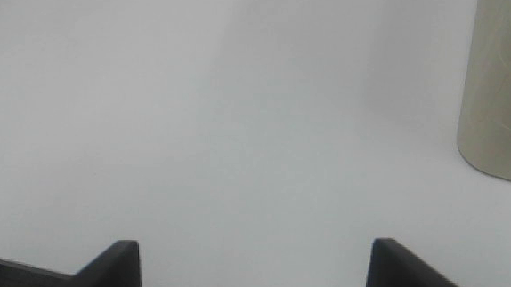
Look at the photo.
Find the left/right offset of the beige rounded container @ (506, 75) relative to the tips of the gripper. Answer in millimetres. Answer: 169 mm to the right
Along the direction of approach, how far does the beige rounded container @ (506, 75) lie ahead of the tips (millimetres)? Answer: ~187 mm
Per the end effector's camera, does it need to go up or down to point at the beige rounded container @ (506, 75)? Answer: up
